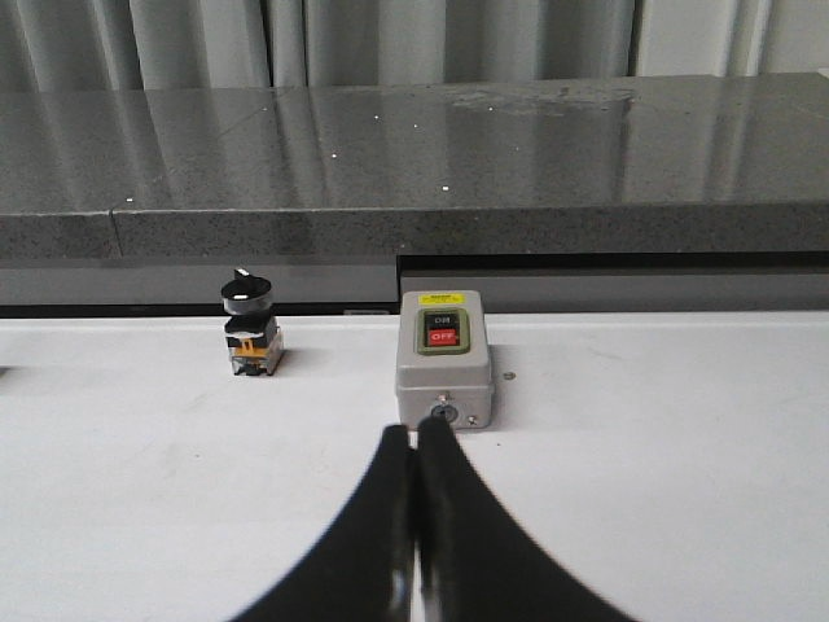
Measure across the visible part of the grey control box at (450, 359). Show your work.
True span ≈ 5.6 cm
Endpoints: (397, 359), (490, 359)
Span in the image = 490 - 397 = 93 px
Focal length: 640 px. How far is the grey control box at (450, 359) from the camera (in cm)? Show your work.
Depth = focal length × true span / span in the image = 640 × 5.6 / 93 = 38.5 cm
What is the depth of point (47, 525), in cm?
34.2
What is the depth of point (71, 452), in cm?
39.3
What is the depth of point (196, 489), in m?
0.363
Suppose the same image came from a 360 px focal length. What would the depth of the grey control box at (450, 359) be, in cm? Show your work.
Depth = focal length × true span / span in the image = 360 × 5.6 / 93 = 21.7 cm
